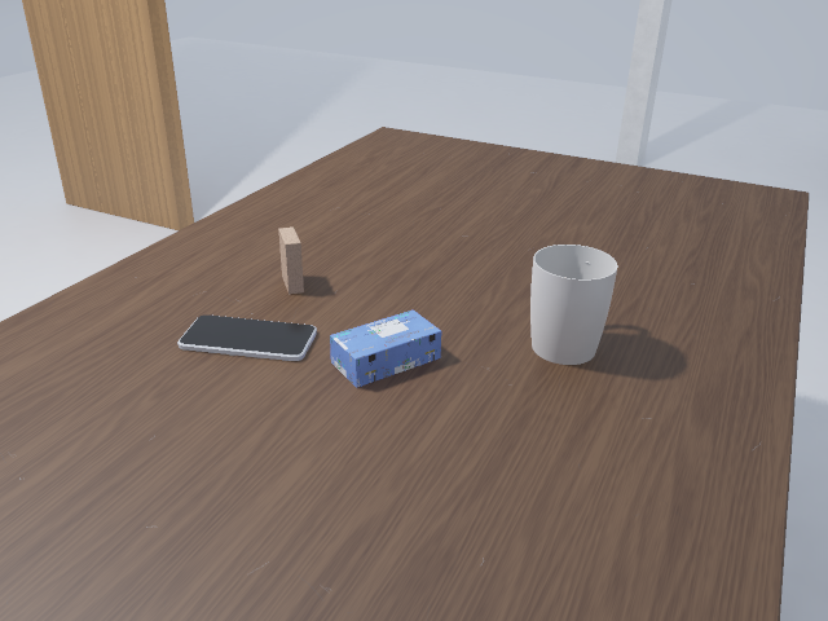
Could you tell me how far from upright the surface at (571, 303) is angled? 2°
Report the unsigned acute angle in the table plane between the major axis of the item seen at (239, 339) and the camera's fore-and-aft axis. 82°
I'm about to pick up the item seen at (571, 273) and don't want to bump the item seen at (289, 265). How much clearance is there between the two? 298mm
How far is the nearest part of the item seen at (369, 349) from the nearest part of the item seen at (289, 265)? 167mm
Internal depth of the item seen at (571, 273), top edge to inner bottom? 109mm
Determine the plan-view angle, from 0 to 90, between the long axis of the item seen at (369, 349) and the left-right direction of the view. 34°
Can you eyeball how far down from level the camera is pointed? 29°
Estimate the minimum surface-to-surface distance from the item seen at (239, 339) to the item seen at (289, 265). 81mm
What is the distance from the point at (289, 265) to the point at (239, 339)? 137mm
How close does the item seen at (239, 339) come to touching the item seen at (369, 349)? 32mm
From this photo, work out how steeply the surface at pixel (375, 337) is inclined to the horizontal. 0°
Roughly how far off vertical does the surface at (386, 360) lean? 0°
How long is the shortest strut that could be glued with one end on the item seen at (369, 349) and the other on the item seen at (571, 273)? 105mm
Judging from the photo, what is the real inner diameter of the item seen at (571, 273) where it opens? 88mm
